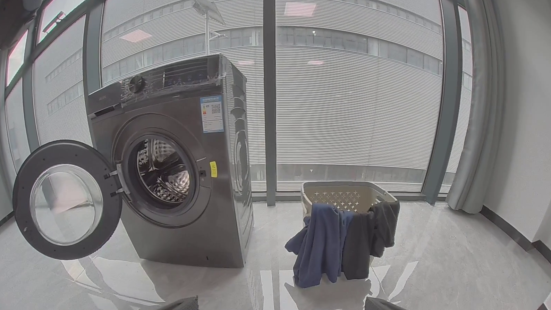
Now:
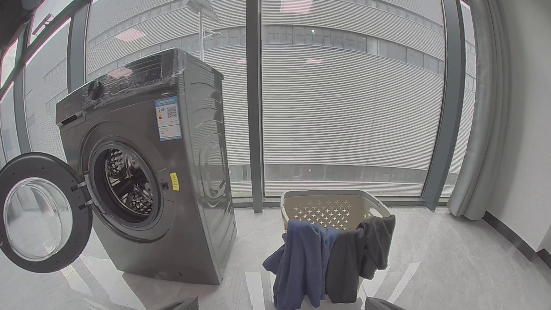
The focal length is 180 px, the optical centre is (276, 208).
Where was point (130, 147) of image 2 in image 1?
[171, 138]
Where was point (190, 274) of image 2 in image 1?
[216, 257]
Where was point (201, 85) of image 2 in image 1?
[234, 85]
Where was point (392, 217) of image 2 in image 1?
[397, 202]
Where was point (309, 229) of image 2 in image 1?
[330, 210]
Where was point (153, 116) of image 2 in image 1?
[197, 111]
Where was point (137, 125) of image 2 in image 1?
[180, 118]
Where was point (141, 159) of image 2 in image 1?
[180, 149]
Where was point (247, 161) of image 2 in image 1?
[261, 157]
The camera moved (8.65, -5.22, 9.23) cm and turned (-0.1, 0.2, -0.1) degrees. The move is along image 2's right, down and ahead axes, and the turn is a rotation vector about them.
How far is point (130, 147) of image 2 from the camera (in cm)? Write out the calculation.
In image 1: (171, 138)
Lens distortion: too large to triangulate
Estimated depth ≈ 44.0 cm
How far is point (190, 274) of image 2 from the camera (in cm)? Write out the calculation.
In image 1: (216, 257)
Lens distortion: too large to triangulate
Estimated depth ≈ 68.5 cm
